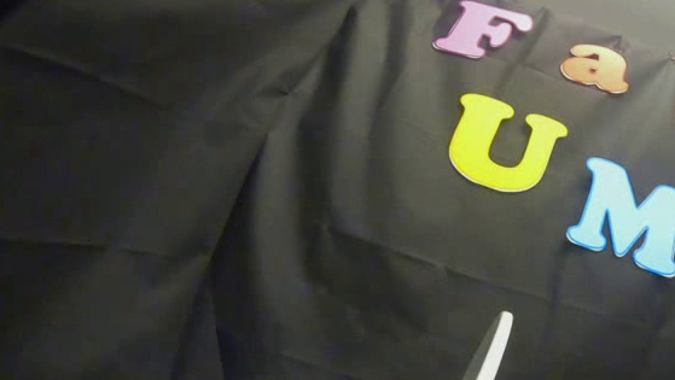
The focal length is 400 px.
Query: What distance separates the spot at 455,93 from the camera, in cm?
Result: Approx. 121.3 cm.
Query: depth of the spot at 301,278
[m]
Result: Approx. 1.074 m.
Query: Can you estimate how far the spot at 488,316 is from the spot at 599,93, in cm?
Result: Approx. 95.5 cm.
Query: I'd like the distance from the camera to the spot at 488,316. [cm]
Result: Approx. 91.0 cm.
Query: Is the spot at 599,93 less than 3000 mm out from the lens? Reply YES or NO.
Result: YES.
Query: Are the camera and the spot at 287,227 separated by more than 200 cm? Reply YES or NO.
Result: NO.
